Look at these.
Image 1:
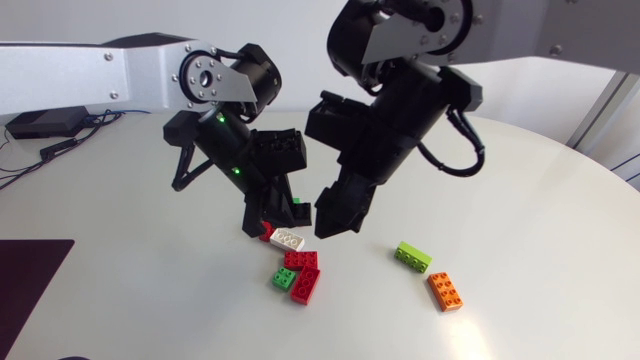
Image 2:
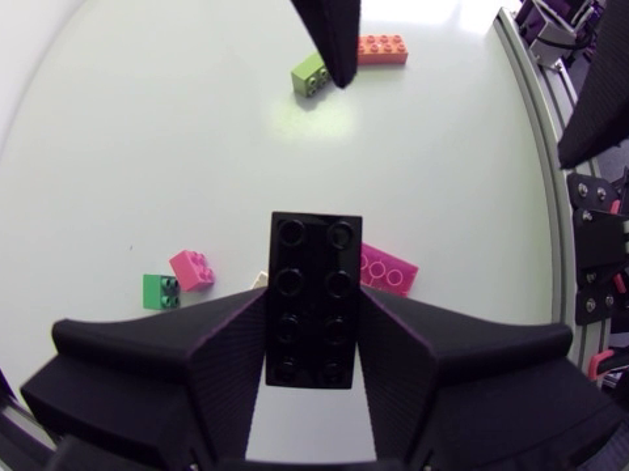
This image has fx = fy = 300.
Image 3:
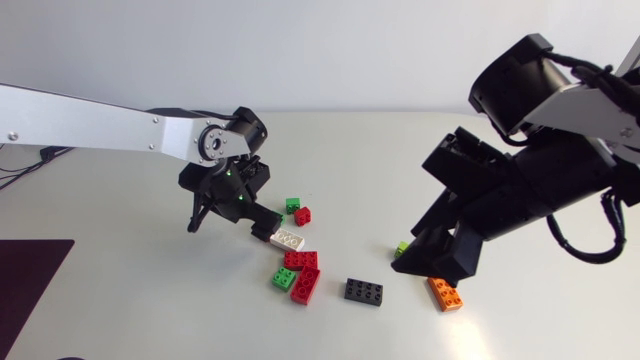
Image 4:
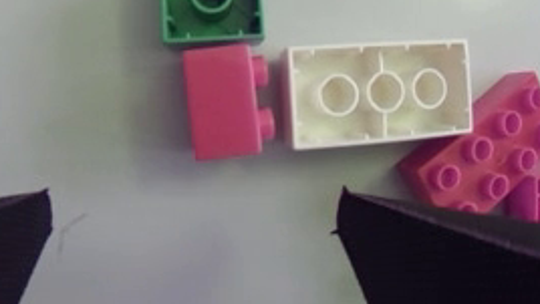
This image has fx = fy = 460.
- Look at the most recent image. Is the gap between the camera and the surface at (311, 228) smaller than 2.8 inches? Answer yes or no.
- No.
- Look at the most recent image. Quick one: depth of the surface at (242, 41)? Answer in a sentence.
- That's 5.3 inches.
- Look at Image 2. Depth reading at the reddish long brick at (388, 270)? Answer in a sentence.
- Its depth is about 9.3 inches.
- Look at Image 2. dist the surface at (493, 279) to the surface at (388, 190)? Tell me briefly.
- Roughly 5.4 inches.
